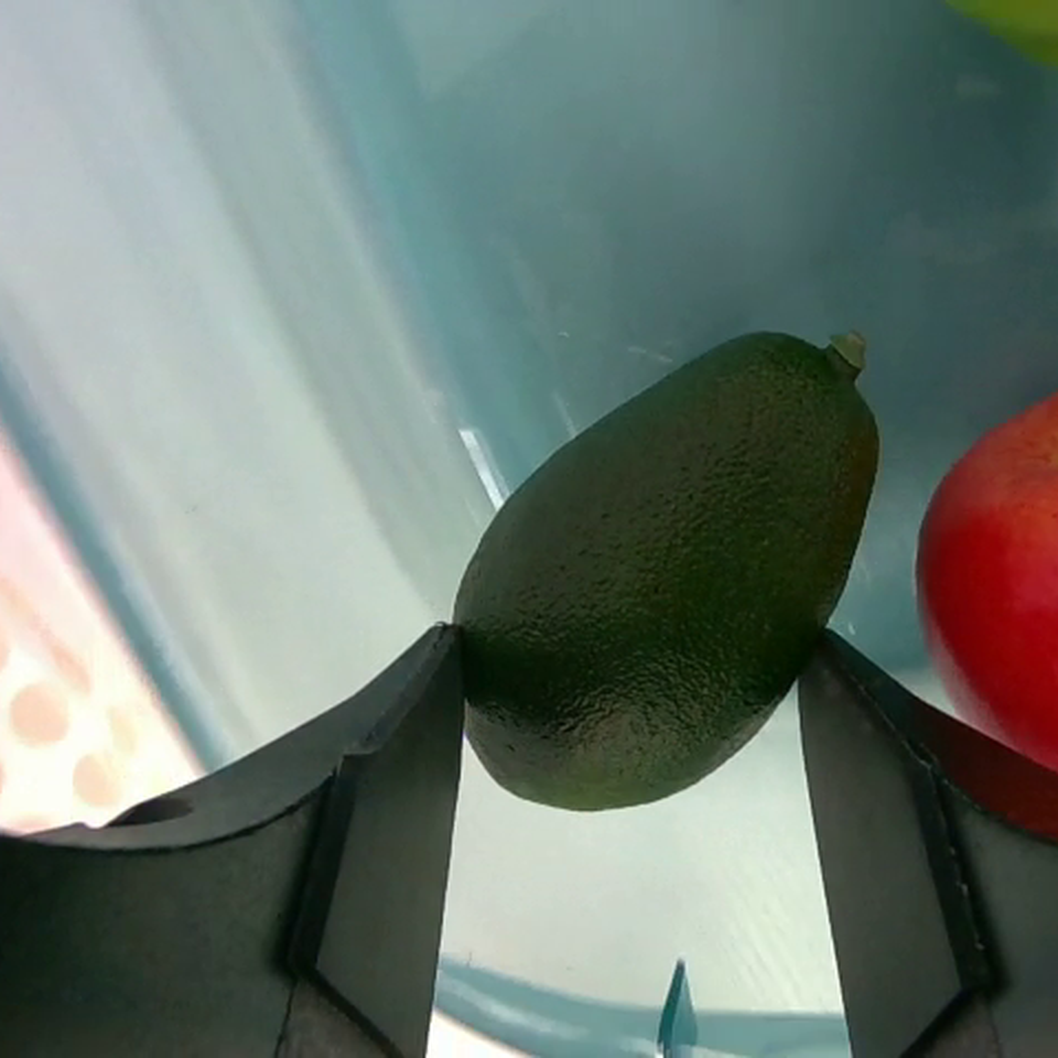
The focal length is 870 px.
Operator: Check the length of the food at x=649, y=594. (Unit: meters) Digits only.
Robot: 0.08
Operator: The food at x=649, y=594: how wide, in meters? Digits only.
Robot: 0.05
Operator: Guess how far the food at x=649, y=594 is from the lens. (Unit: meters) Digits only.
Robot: 0.12
